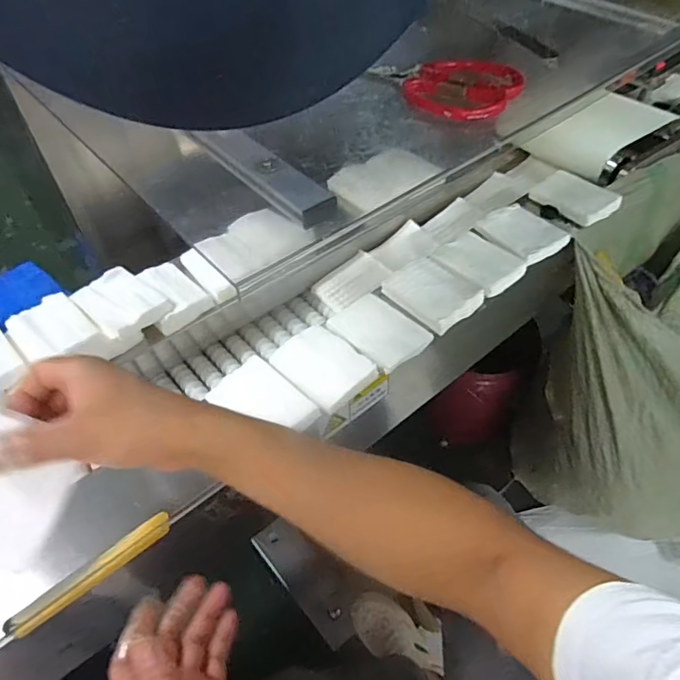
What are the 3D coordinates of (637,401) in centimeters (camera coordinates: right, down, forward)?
(50.2, 10.6, 86.5)

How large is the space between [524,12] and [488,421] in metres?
0.911

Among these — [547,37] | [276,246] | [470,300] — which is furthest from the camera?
[547,37]

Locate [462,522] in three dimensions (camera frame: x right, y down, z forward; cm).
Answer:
(8.5, 12.8, 34.9)

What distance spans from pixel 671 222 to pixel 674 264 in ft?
0.338

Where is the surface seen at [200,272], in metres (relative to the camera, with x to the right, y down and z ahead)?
(-0.182, -0.087, 0.657)

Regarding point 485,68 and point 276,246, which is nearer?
point 485,68

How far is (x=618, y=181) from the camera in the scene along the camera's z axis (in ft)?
2.581

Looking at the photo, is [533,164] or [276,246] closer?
[276,246]

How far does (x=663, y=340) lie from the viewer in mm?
785

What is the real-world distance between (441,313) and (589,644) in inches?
14.31

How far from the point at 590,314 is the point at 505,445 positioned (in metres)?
0.662

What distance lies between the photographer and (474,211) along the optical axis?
0.790 metres

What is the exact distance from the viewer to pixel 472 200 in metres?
0.814

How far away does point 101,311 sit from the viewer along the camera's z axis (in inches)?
22.45

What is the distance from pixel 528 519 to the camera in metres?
1.311

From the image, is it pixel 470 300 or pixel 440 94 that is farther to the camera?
pixel 470 300

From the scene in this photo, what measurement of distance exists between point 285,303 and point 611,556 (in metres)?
1.164

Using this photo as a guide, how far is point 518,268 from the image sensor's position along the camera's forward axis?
63.2 cm

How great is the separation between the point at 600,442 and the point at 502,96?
0.713m

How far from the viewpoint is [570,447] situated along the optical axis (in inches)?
39.88

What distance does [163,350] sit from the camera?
2.176 feet

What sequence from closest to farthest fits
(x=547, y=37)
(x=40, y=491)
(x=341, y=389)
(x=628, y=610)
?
(x=628, y=610)
(x=40, y=491)
(x=341, y=389)
(x=547, y=37)
